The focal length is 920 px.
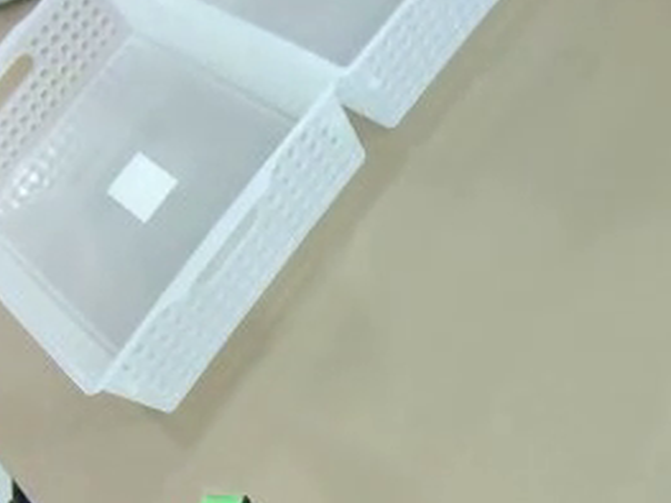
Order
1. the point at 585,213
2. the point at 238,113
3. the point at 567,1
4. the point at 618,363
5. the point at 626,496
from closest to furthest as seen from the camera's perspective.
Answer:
the point at 626,496 → the point at 618,363 → the point at 585,213 → the point at 567,1 → the point at 238,113

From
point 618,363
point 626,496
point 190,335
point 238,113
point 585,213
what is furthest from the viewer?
point 238,113

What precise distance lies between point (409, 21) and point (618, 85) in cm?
12.5

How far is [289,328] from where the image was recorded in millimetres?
528

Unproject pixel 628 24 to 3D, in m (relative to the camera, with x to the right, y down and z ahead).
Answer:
(0.172, -0.136, 0.522)

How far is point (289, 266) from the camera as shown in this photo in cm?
54.6

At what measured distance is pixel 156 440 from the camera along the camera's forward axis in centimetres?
53.3

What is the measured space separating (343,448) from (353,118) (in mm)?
207

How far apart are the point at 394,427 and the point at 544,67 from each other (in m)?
0.23

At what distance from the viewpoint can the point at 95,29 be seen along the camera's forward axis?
68.5 centimetres

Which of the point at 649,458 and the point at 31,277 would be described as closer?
the point at 649,458

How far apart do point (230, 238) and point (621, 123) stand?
0.729 ft

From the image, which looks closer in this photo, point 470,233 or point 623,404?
point 623,404

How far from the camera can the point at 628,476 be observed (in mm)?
411

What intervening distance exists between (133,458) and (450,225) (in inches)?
9.03

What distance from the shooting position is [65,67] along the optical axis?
68.3 centimetres

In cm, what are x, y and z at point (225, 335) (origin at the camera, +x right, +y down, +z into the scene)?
(-6.5, 4.9, 54.2)

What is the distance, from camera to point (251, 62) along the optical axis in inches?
22.53

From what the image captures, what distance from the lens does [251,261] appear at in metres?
0.52

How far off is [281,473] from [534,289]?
0.545 feet

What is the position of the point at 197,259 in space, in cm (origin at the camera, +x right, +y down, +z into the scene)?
(-7.2, 0.4, 47.9)

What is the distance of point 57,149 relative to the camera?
68.2 cm

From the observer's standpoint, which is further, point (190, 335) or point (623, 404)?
point (190, 335)
